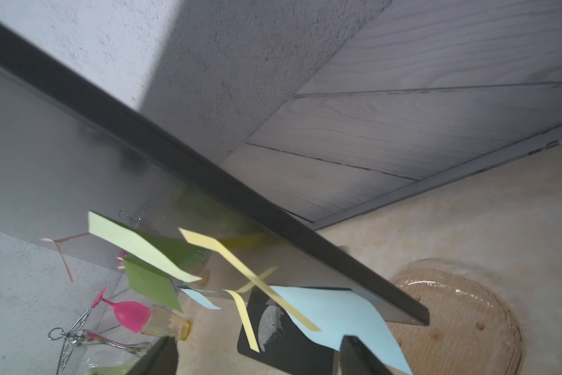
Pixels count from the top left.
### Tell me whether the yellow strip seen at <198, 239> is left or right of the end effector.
Left.

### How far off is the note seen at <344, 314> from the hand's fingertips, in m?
About 0.062 m.

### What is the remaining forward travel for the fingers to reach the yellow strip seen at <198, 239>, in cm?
About 2.8 cm.

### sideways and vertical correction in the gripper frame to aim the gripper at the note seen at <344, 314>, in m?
Right by 0.045 m, down by 0.026 m.

